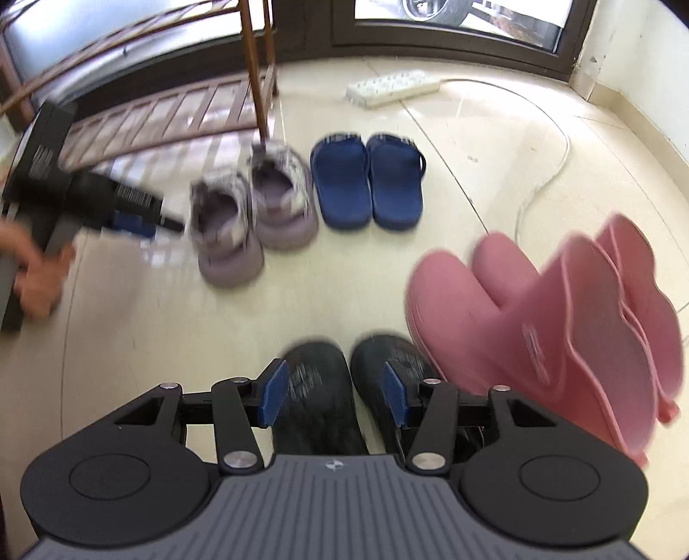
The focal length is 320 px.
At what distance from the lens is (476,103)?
0.60 metres

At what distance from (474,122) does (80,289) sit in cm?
76.2

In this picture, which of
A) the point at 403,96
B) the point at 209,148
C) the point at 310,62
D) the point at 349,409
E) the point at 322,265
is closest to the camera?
the point at 349,409

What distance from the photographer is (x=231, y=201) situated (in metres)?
0.34

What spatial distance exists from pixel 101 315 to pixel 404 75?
738mm

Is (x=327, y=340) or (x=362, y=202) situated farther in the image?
(x=362, y=202)

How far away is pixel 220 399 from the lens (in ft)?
0.27

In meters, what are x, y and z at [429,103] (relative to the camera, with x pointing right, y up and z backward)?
(0.192, 0.397, -0.579)

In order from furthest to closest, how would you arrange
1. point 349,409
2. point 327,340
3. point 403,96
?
1. point 403,96
2. point 327,340
3. point 349,409

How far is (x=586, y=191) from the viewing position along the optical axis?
47.2cm

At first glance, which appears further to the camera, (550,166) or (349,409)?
(550,166)

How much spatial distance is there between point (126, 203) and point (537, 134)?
755mm

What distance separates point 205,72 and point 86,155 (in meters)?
0.37

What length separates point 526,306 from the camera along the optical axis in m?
0.18

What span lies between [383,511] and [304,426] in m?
0.20

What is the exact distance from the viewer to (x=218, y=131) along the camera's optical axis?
44.0 centimetres

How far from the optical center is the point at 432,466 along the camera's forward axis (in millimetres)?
55

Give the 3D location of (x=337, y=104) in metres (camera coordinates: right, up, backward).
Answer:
(-0.003, 0.373, -0.566)

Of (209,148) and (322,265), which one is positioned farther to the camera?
(209,148)

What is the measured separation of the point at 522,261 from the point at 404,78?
514 mm

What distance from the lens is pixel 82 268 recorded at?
374 millimetres

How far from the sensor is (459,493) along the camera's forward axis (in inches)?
1.87

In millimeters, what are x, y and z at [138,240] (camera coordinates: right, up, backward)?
(-289, 72, -395)
